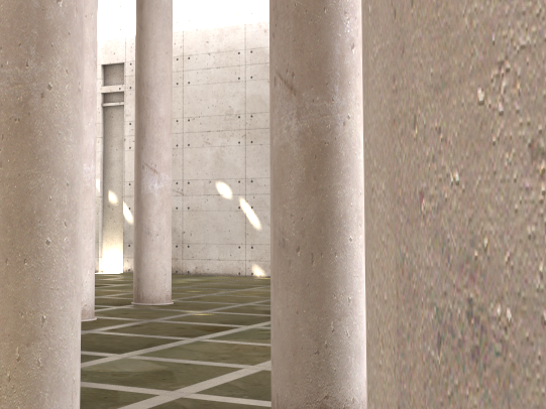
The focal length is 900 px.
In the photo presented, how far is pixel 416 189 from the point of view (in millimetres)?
1261

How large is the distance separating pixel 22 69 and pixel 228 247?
23.6 meters

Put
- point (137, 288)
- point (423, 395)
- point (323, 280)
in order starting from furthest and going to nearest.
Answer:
point (137, 288)
point (323, 280)
point (423, 395)

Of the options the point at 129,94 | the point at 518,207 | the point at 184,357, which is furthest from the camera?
the point at 129,94

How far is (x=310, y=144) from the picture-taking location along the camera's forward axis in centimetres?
734

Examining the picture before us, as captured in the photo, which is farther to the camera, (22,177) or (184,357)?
(184,357)

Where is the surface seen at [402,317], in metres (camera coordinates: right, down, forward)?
(0.18, 0.16, 1.29)

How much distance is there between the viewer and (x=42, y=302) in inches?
222

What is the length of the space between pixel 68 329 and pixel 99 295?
15.2 m

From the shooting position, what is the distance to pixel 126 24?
30.9 metres

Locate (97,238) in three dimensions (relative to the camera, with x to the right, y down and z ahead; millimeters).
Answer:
(-6167, 1195, 31170)

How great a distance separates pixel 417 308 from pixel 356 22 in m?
6.53

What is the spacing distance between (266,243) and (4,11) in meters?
23.1

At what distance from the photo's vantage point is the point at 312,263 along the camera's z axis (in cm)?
732

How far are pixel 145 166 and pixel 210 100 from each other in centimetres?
1131

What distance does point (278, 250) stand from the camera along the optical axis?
7.50m

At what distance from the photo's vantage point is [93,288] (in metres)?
15.4

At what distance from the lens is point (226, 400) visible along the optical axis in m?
8.46

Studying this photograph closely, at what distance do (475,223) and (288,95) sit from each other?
633 centimetres

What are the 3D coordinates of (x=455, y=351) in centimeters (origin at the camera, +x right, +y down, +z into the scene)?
(23, 19, 120)

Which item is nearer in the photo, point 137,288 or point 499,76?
point 499,76

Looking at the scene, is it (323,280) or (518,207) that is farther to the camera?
(323,280)

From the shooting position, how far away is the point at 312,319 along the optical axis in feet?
24.0
